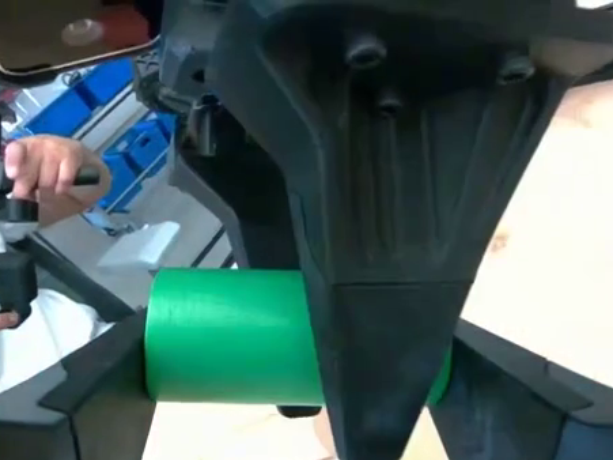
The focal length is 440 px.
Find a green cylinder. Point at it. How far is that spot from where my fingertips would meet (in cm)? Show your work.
Where the fingertips would meet: pixel (292, 323), depth: about 10.9 cm
Green cylinder: pixel (229, 331), depth: about 8.7 cm
Ahead = object depth - fingertip depth = 8.7 - 10.9 = -2.2 cm
Right of the fingertips: about -1.5 cm
Down from the fingertips: about -0.2 cm
Total distance = sqrt(ahead^2 + right^2 + down^2) = sqrt((-2.2)^2 + (-1.5)^2 + (-0.2)^2) = 2.7 cm
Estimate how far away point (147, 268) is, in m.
0.735
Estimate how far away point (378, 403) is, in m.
0.078
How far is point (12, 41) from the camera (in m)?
0.101
